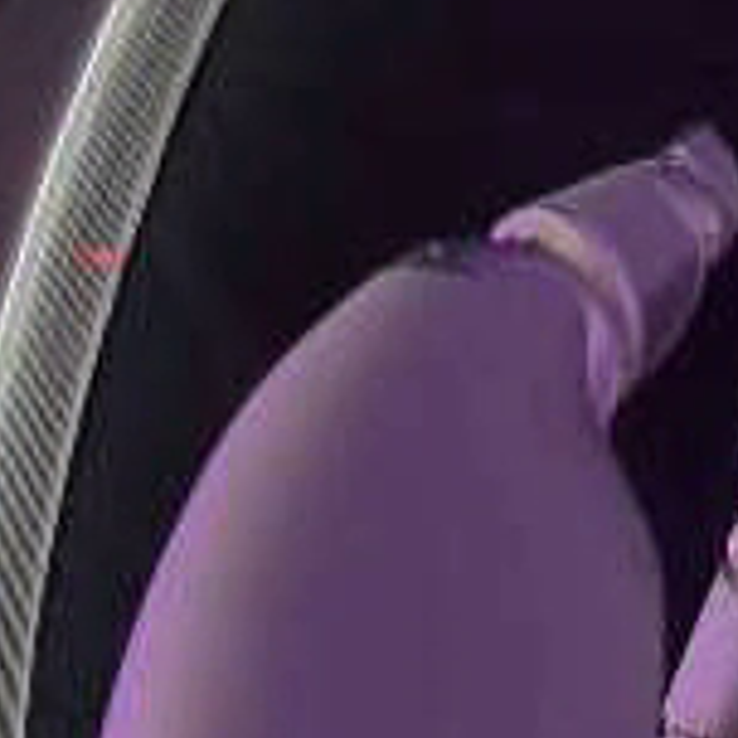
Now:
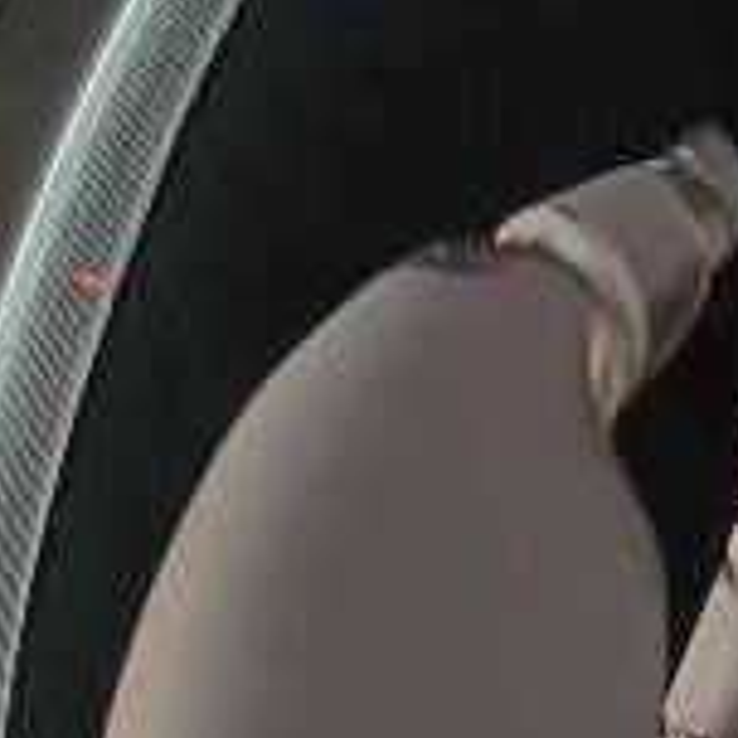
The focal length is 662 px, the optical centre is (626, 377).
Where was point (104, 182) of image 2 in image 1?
[107, 157]
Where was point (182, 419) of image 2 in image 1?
[193, 390]
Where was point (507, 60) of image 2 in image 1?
[510, 21]
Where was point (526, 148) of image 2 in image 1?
[531, 108]
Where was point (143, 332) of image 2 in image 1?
[151, 305]
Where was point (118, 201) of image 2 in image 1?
[122, 176]
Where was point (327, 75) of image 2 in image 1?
[329, 41]
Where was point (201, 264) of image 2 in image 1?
[207, 235]
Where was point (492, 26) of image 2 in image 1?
out of view
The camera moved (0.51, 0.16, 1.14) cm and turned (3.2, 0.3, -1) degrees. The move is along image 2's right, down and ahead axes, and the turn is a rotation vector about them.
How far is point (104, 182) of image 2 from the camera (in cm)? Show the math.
Match in image 1: (107, 157)
Lens distortion: too large to triangulate
Depth ≈ 102.9 cm
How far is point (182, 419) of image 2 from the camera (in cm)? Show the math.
Match in image 1: (193, 390)
Lens distortion: too large to triangulate
Depth ≈ 87.0 cm
